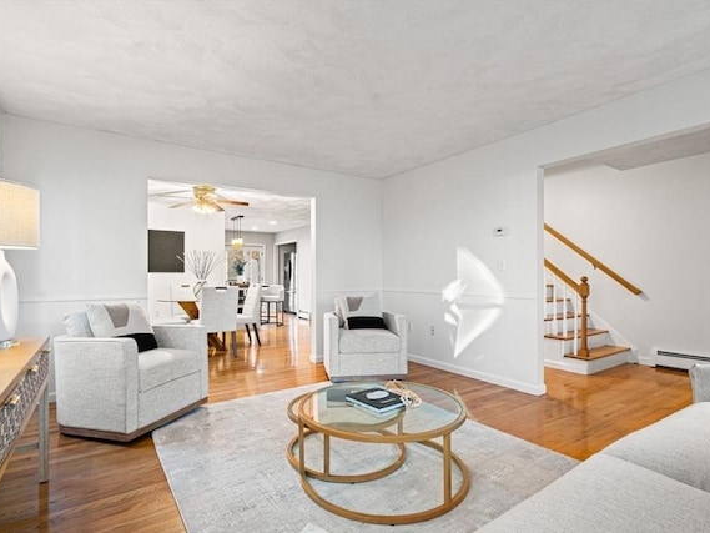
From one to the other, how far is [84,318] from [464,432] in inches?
116

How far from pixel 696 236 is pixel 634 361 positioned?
1654mm

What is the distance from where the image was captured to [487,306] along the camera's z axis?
13.7ft

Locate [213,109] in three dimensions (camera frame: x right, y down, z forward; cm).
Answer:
(-115, -128, 321)

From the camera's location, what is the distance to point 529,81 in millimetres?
2826

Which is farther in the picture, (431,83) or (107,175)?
(107,175)

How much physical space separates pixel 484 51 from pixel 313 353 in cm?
378

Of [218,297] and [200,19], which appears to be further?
[218,297]

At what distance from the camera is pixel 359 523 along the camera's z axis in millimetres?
1804

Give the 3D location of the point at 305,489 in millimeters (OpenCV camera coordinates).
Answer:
(-261, 1157, 2050)

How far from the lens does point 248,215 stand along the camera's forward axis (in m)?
8.63

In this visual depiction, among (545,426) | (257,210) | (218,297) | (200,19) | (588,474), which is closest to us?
(588,474)

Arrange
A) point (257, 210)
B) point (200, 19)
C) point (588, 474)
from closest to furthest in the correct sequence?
point (588, 474), point (200, 19), point (257, 210)

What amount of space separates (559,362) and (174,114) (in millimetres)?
4896

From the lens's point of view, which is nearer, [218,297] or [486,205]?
[486,205]

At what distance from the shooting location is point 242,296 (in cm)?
885

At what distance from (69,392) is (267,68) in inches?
101

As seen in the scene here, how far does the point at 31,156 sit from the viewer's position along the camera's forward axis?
3382 mm

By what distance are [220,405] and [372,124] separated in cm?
282

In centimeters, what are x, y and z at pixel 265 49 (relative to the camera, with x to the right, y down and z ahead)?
(-54, -129, 234)

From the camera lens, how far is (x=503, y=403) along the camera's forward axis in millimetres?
3476

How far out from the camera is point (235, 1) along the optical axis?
193cm

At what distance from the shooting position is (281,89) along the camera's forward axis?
2875 millimetres
